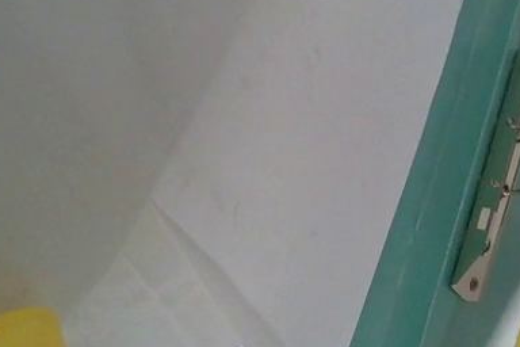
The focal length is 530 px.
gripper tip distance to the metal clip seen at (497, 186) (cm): 13.1
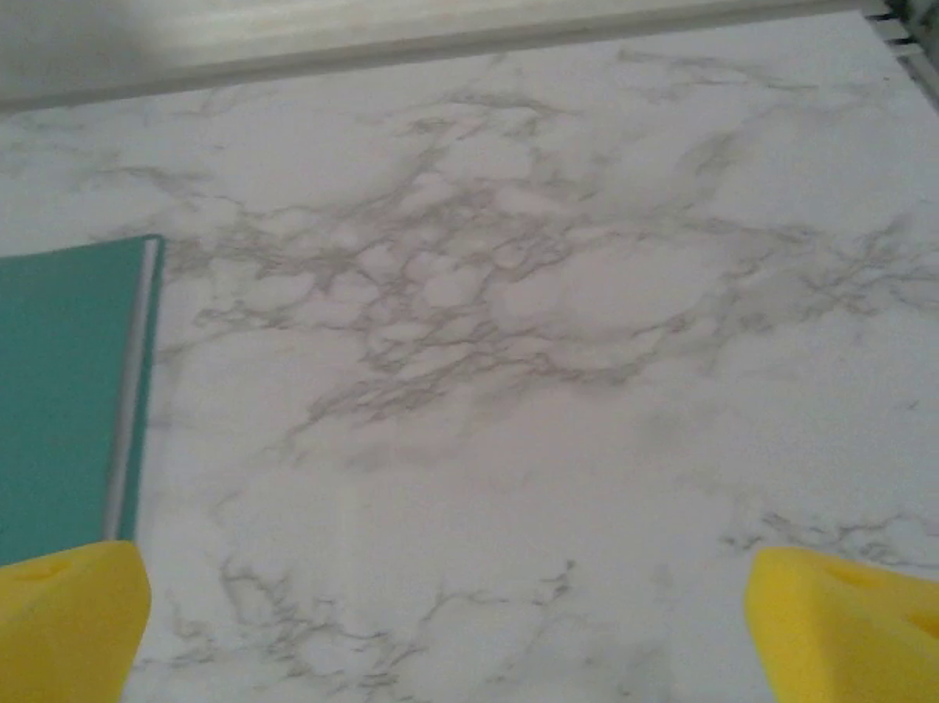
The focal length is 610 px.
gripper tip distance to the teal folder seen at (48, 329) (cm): 32.1
